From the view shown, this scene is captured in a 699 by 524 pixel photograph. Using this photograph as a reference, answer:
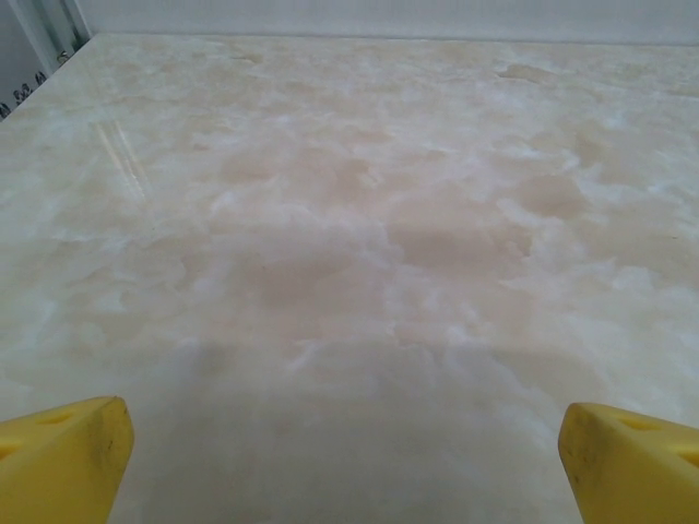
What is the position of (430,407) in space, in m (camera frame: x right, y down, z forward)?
(0.033, 0.052, 0.158)

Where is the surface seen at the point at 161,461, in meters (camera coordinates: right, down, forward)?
(-0.062, 0.067, 0.146)

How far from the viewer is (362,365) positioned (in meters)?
0.169

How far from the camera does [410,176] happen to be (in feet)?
0.790

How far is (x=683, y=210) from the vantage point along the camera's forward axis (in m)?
0.223

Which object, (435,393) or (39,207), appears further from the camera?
(39,207)

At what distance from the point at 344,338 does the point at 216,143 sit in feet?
0.516

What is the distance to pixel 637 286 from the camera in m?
0.192

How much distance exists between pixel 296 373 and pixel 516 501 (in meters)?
0.086

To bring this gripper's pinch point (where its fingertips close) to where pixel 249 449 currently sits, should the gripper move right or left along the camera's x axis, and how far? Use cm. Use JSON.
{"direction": "left", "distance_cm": 3.3}

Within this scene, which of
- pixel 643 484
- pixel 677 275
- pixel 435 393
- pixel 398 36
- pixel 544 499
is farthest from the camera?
pixel 398 36

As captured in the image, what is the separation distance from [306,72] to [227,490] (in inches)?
11.45

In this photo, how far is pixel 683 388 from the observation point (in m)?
0.162

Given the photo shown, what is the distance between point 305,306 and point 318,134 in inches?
5.06

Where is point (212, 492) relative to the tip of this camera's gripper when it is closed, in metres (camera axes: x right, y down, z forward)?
(-0.043, 0.040, 0.045)

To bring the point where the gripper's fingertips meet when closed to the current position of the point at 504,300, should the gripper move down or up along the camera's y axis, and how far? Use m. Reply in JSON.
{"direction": "up", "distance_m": 0.019}

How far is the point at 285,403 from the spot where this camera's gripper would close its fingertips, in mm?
71

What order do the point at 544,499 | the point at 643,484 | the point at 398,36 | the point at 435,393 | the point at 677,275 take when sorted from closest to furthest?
1. the point at 643,484
2. the point at 544,499
3. the point at 435,393
4. the point at 677,275
5. the point at 398,36

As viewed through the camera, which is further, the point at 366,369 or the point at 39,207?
the point at 39,207

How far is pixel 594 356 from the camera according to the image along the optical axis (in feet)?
0.560

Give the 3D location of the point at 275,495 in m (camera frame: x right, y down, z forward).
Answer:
(-0.022, 0.075, 0.139)

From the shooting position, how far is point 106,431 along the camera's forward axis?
3.41 inches

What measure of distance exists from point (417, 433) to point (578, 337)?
81 mm

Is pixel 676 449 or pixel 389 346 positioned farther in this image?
pixel 389 346

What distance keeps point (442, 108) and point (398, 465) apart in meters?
0.231

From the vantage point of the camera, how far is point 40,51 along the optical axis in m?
0.360

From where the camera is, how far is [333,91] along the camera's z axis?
0.308m
